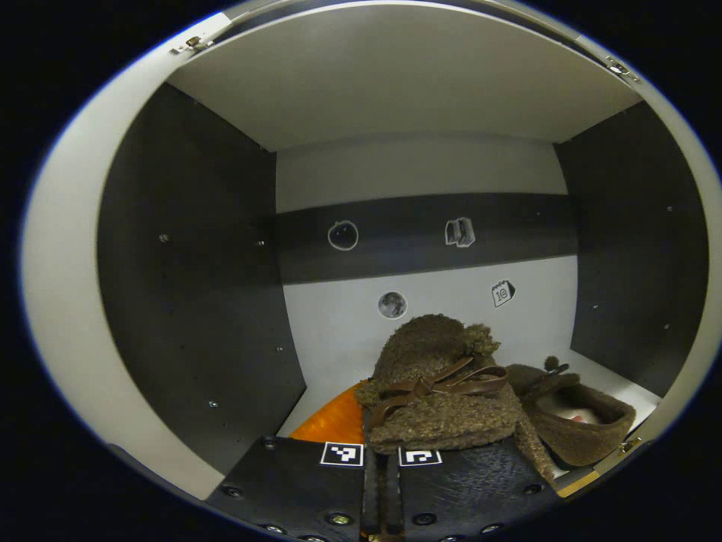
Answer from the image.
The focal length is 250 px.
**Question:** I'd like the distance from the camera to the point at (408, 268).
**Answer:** The depth is 332 mm.

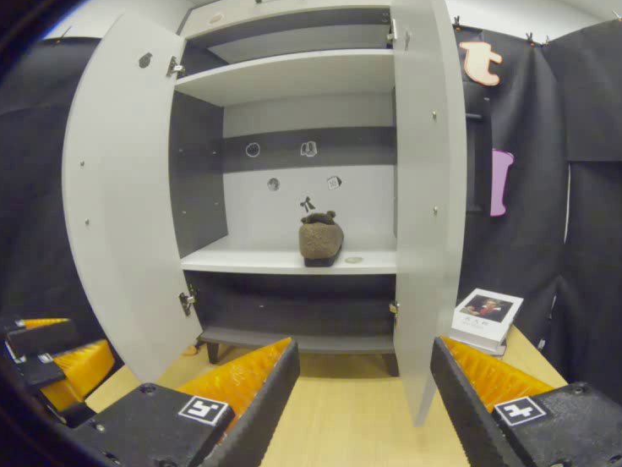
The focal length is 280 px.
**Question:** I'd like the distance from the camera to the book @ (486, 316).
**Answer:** The depth is 559 mm.

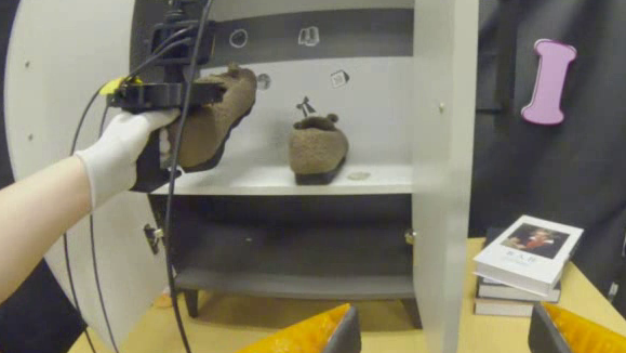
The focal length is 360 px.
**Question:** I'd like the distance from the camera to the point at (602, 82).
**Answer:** The depth is 718 mm.

